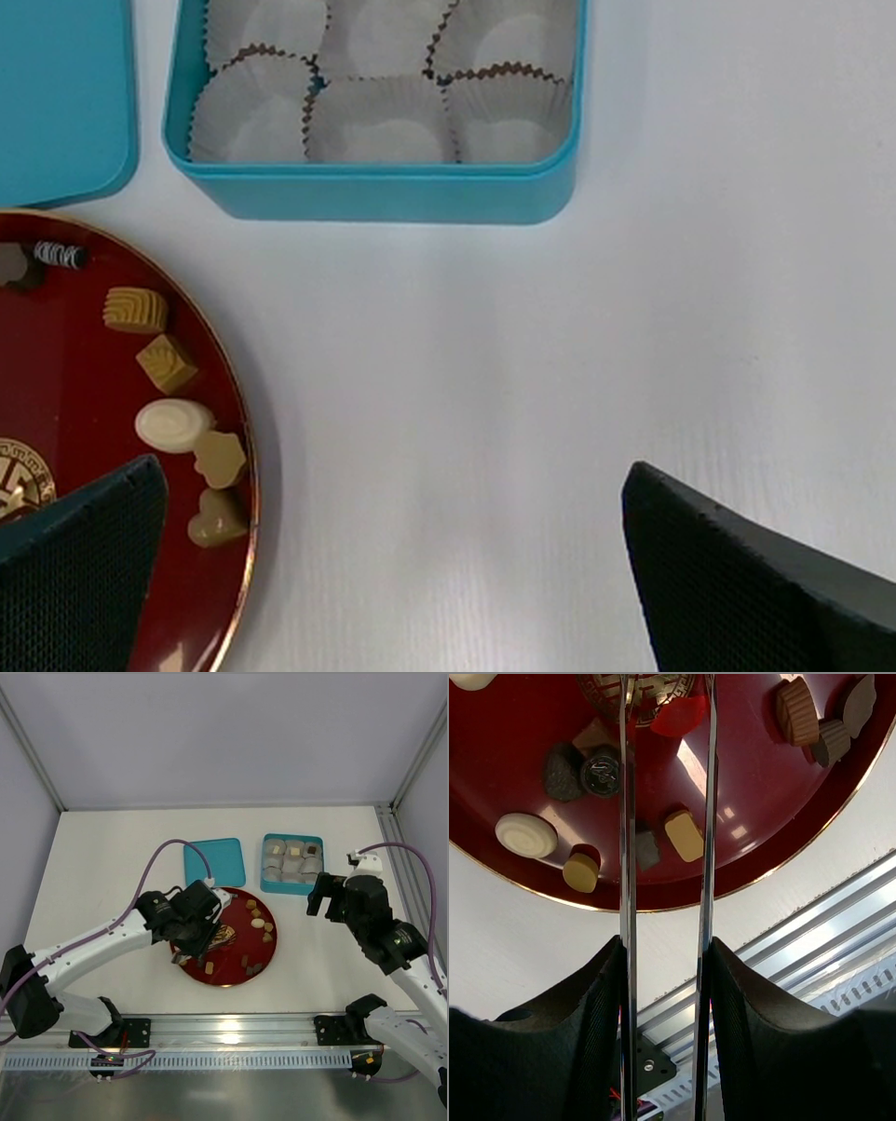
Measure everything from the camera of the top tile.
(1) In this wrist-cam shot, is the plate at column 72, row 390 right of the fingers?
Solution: No
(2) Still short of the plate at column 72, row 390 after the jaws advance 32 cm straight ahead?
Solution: No
